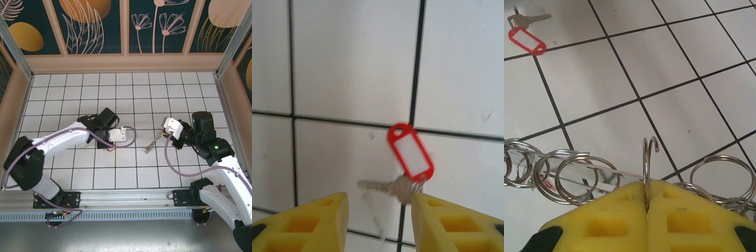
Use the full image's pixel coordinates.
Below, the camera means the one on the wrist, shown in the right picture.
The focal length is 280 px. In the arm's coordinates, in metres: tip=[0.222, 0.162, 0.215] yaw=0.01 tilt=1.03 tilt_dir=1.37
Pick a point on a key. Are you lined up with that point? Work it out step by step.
Key: at (529, 19)
Spot straight below the gripper: (576, 235)
Offset right in the picture: about -0.087 m
Offset up in the picture: about 0.247 m
Picture right, in the arm's axes = (cos(yaw), sin(yaw)) = (cos(0.01), sin(0.01)) = (1.000, 0.010)
Picture up, in the arm's axes = (-sin(yaw), cos(yaw)) = (-0.010, 1.000)
Move = offset right * picture right + offset up * picture up = -0.087 * (1.000, 0.010) + 0.247 * (-0.010, 1.000) = (-0.089, 0.246) m
Goal = tip + move = (0.222, 0.162) + (-0.089, 0.246) = (0.133, 0.408) m
Distance to move = sqrt((-0.089)^2 + 0.246^2) = 0.262 m
Lined up (within 0.02 m)? 0.262 >= 0.02, so no
